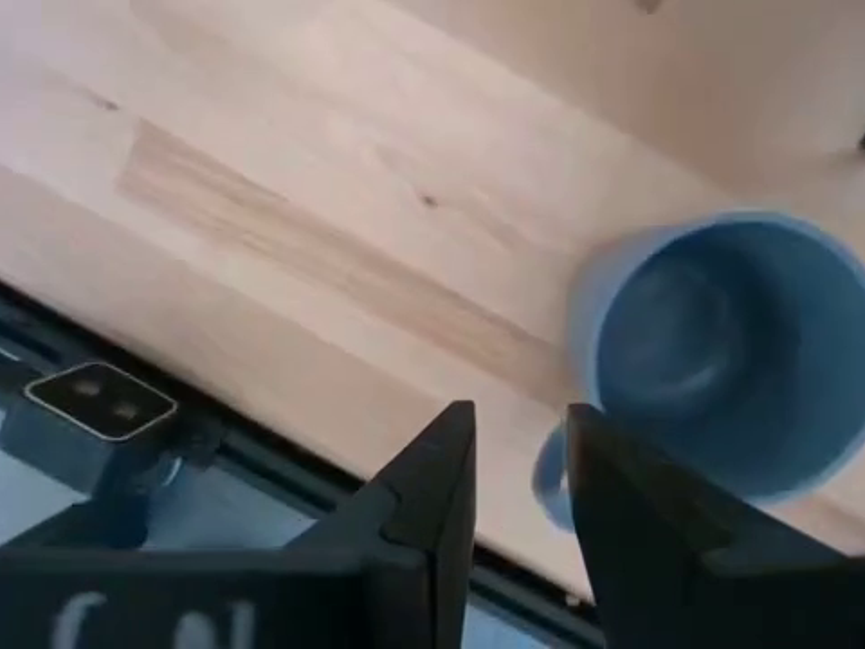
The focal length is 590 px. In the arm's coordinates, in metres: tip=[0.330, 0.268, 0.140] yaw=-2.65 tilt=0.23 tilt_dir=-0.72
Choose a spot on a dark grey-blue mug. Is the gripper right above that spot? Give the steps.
Dark grey-blue mug: pixel (736, 352)
Spot straight below the gripper: (523, 315)
Error right in the image ≈ 0.092 m
Error up in the image ≈ -0.015 m
Image right, in the arm's axes = (cos(yaw), sin(yaw)) = (cos(-2.65), sin(-2.65)) = (-0.882, -0.472)
Image up, in the arm's axes = (-sin(yaw), cos(yaw)) = (0.472, -0.882)
Move = error right × image right + error up × image up = 0.092 × (-0.882, -0.472) + (-0.015) × (0.472, -0.882) = (-0.088, -0.030) m
New position = tip + move = (0.330, 0.268) + (-0.088, -0.030) = (0.242, 0.238) m
Length of the move = √((-0.088)² + (-0.030)²) = 0.093 m
Lined up (within 0.02 m)? 0.093 ≥ 0.02, so no
